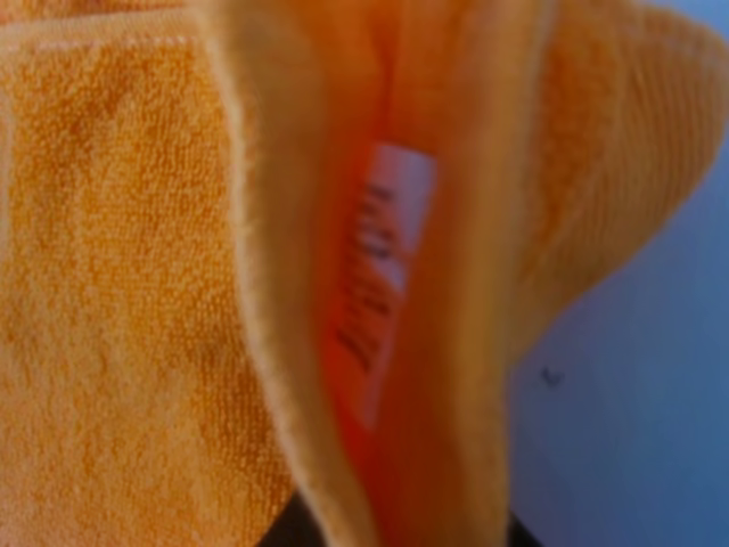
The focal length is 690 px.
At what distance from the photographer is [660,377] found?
11.2 centimetres

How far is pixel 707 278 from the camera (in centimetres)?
10.8

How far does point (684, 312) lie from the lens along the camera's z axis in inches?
4.32

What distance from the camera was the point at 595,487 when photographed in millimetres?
117

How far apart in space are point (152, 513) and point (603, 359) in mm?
76

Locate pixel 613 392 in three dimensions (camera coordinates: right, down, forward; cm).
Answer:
(4.0, 1.9, 11.5)

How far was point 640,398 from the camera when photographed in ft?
0.37

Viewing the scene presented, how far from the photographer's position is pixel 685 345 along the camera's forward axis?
0.11 metres

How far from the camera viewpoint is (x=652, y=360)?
112mm

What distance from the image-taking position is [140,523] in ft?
0.34

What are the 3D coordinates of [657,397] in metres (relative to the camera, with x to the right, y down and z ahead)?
(0.047, 0.019, 0.112)

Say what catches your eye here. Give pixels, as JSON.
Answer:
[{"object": "towel", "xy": [127, 296]}]
